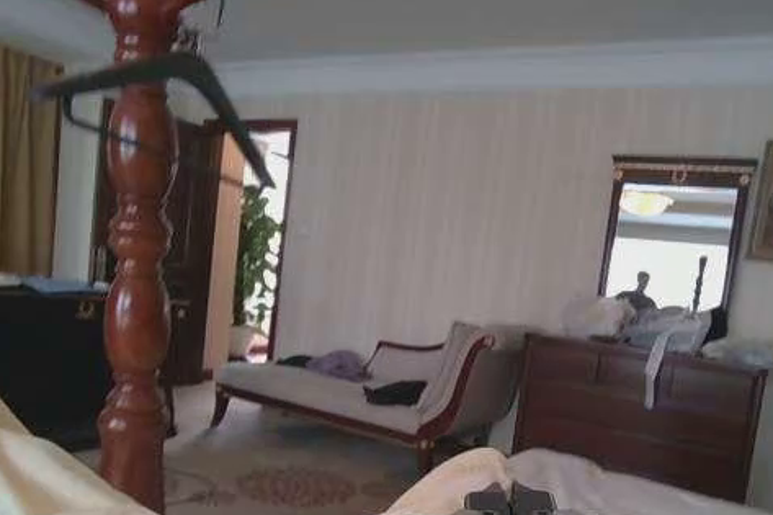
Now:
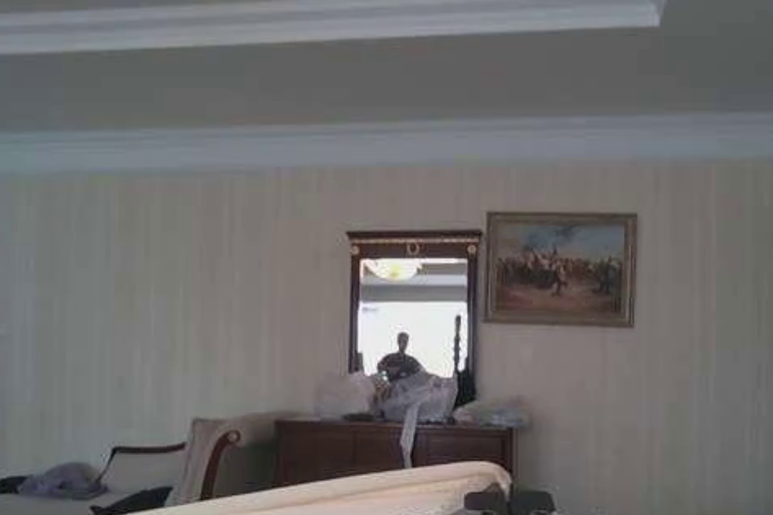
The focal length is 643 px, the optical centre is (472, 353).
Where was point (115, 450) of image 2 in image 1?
[380, 344]
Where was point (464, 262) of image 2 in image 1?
[733, 193]
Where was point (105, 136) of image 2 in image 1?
[398, 59]
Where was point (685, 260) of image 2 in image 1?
out of view
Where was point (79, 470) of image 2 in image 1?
[351, 356]
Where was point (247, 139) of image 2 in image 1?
[524, 61]
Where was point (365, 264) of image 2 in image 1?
[627, 189]
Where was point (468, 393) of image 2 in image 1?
[719, 329]
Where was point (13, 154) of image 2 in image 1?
[323, 76]
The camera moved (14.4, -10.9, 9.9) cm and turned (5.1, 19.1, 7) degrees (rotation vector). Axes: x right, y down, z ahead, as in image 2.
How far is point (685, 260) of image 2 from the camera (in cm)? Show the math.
In image 1: out of view, so can't triangulate
Estimated depth ≈ 344.4 cm
